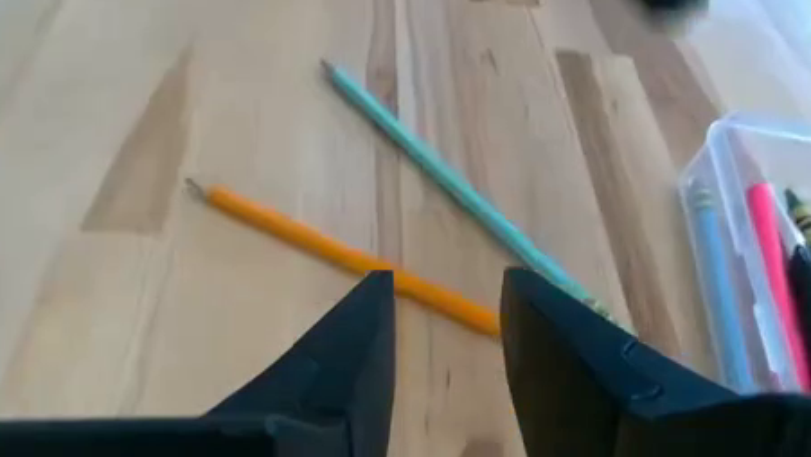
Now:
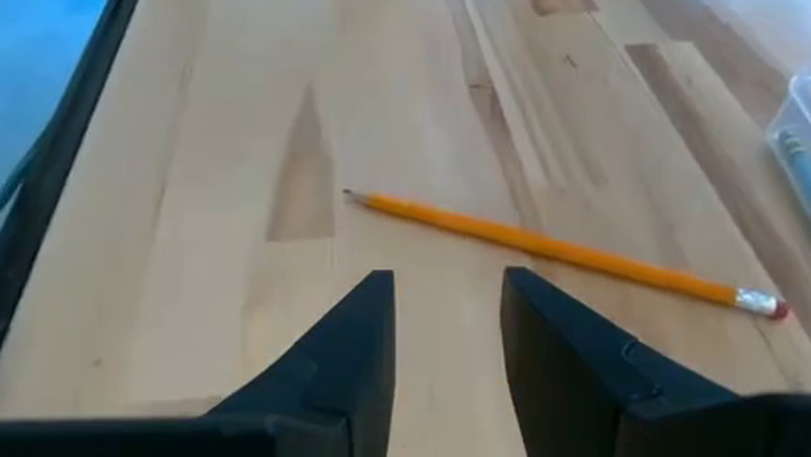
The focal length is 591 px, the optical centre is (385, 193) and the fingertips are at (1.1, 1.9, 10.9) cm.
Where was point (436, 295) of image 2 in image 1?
[260, 313]
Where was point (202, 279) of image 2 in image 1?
out of view
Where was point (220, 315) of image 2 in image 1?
out of view
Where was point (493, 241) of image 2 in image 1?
[341, 263]
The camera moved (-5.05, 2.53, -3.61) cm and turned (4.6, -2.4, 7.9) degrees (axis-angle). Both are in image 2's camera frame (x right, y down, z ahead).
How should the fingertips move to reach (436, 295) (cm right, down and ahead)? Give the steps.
Same point in image 1: (260, 313)
Lens distortion: small
With the camera's turn undone = (260, 313) rotated by (-4.6, 2.4, -7.9) degrees = (304, 377)
Disparity in x = 304 - 436 = -132 px
Pixels from centre = 304 - 385 = -81 px
Depth = (focal length · move right - pixels from centre · move ahead) / disparity = (591 · (-5.05) - (-81) · (-3.61)) / (-132) = (-2984.55 - 292.41) / (-132) = -3276.96 / (-132) = 24.8 cm
Right of the camera = (x - centre x) · depth / focal length = (436 - 385) · 24.8 / 591 = 2.1 cm
Down from the camera = (y - centre y) · depth / focal length = (295 - 193) · 24.8 / 591 = 4.3 cm
Offset = (right, down, depth) - fingertips = (2.1, 4.3, 24.8) - (1.1, 1.9, 10.9) = (1.0, 2.4, 13.9) cm
Between the fingers? no
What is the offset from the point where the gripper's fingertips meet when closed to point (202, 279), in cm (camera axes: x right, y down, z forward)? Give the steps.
Same point in image 1: out of view, so can't triangulate
Estimated depth ≈ 25.2 cm
Right of the camera = (x - centre x) · depth / focal length = (202 - 385) · 25.2 / 591 = -7.8 cm
Down from the camera = (y - centre y) · depth / focal length = (279 - 193) · 25.2 / 591 = 3.7 cm
Offset = (right, down, depth) - fingertips = (-7.8, 3.7, 25.2) - (1.1, 1.9, 10.9) = (-8.9, 1.8, 14.3) cm
Between the fingers? no
